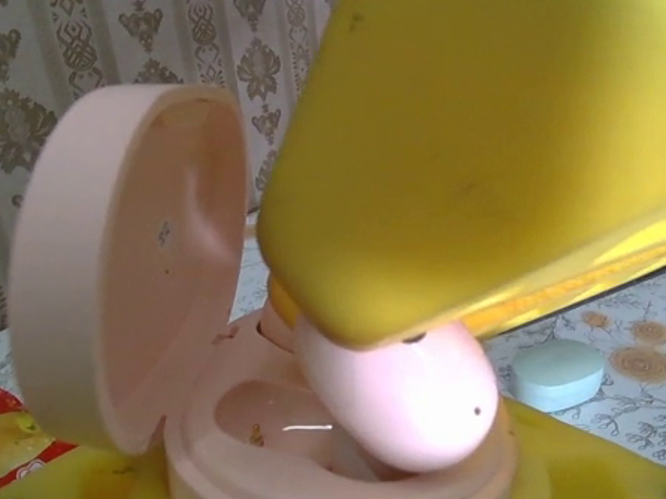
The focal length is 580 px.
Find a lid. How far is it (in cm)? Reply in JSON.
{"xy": [130, 226], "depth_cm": 6.4}
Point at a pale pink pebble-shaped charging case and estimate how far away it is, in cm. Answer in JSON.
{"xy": [130, 359], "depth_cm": 5.9}
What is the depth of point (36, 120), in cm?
51.1
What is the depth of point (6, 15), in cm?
47.7
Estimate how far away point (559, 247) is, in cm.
3.6
